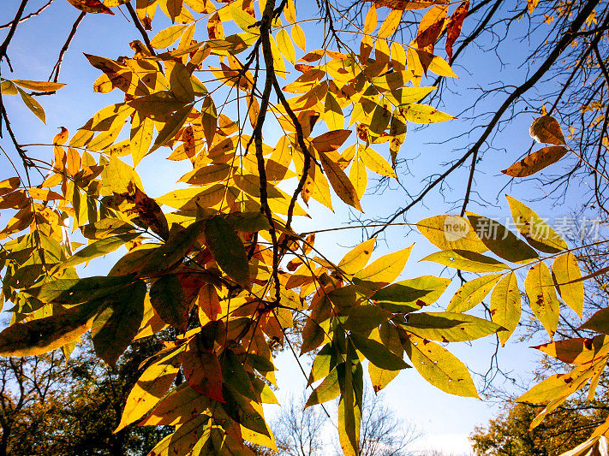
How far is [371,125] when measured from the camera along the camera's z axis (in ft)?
3.65

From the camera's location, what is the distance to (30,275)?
1098 millimetres

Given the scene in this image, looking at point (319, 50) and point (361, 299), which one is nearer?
point (361, 299)

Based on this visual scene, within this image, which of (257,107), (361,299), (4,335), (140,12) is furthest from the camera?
(257,107)

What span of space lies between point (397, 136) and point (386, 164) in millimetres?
123

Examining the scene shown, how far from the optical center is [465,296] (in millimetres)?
813

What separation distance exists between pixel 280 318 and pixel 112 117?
0.73 m

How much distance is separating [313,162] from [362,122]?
0.33 m

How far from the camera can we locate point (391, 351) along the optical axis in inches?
25.9

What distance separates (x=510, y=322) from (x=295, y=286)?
48 centimetres

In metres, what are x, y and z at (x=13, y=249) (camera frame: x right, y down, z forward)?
(-1.15, 0.08, 1.39)

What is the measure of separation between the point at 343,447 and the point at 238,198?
1.96 ft

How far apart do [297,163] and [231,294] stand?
56 centimetres

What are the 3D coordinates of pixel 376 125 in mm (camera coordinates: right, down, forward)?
(218, -314, 1113)

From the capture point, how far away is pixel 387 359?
57 centimetres

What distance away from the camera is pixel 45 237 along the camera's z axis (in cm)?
127

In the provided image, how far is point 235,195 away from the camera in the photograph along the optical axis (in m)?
0.92

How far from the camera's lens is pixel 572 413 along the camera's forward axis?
10.6 m

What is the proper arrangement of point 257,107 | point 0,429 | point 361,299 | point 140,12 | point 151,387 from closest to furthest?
point 151,387, point 361,299, point 140,12, point 257,107, point 0,429

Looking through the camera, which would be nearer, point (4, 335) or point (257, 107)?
point (4, 335)

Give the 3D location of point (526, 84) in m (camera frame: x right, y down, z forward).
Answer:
(1.08, -0.70, 1.80)

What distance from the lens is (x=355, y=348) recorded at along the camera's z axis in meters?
0.63

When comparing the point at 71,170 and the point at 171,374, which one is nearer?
the point at 171,374
